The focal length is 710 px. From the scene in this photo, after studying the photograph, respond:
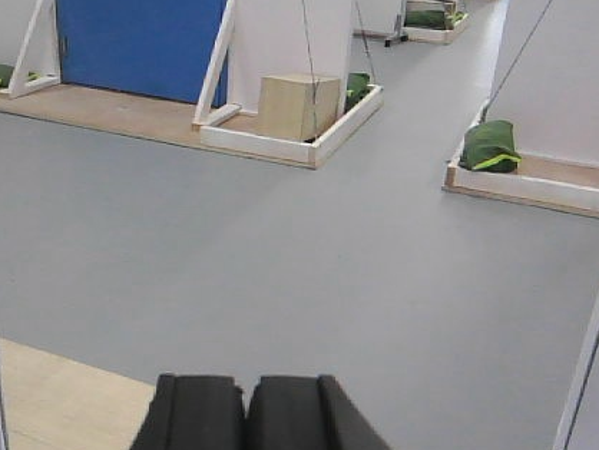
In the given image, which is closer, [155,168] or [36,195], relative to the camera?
[36,195]

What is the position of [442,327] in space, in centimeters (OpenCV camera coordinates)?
(37.1, 26.9, 189.4)

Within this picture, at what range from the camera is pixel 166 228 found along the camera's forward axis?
2283 mm

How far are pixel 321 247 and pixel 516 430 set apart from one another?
883mm

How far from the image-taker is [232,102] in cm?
347.7

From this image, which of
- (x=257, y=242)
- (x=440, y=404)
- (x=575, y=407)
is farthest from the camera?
(x=257, y=242)

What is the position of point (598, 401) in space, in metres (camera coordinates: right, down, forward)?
(0.205, 0.123, 0.510)

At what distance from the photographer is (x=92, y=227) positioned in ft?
7.406

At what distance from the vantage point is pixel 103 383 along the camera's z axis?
4.972 feet

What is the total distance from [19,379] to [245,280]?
0.705 m

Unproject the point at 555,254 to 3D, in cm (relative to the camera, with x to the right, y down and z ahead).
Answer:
(81.1, 9.4, 234.6)

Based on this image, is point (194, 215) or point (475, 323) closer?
point (475, 323)

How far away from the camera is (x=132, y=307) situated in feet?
6.029

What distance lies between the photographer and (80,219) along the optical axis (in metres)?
2.308

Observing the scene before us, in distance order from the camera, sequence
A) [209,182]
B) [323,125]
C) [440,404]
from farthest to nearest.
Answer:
[323,125] → [209,182] → [440,404]

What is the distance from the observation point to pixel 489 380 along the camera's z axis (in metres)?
1.709

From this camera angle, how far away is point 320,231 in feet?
7.750

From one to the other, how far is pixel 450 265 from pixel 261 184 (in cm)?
82.9

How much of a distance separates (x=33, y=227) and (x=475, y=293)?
1.379 metres

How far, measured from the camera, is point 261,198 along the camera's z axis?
2.573 meters

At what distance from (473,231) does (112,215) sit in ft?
4.018

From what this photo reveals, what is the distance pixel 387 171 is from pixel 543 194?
596mm

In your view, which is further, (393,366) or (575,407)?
(393,366)
